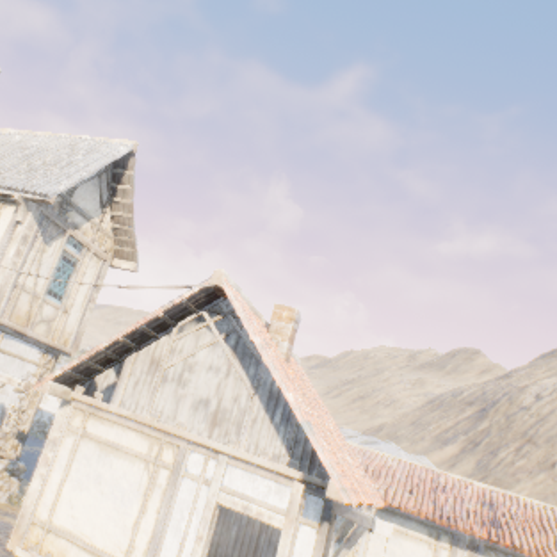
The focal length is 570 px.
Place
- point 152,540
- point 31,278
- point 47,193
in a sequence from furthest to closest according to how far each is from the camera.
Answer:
point 31,278 → point 47,193 → point 152,540

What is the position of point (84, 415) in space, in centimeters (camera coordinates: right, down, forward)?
(-399, 276, 1131)

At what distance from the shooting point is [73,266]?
591 inches

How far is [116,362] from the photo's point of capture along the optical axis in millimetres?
11446

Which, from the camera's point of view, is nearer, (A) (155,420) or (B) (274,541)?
(A) (155,420)

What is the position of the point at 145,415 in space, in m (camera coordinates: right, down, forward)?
(-2.65, 2.61, 10.97)

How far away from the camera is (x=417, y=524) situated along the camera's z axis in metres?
18.2

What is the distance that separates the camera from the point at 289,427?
1040 cm

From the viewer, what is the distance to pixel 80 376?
440 inches

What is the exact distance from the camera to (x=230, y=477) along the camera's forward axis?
10.4 m

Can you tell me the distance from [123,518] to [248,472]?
2498 millimetres

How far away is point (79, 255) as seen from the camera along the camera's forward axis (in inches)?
597

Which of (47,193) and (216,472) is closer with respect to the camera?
(216,472)

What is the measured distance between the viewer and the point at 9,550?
10733 millimetres

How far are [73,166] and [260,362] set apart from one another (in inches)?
293

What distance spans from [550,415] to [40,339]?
61.9 m

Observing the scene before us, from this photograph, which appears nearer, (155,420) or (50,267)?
(155,420)

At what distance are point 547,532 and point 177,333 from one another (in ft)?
42.0

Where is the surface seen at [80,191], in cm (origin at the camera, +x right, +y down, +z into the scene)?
(-549, -240, 1483)

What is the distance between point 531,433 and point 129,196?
190 feet

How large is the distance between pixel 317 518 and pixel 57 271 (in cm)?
877

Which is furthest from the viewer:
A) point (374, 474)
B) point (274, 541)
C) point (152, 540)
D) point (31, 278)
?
point (374, 474)

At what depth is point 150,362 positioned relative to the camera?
11355 millimetres
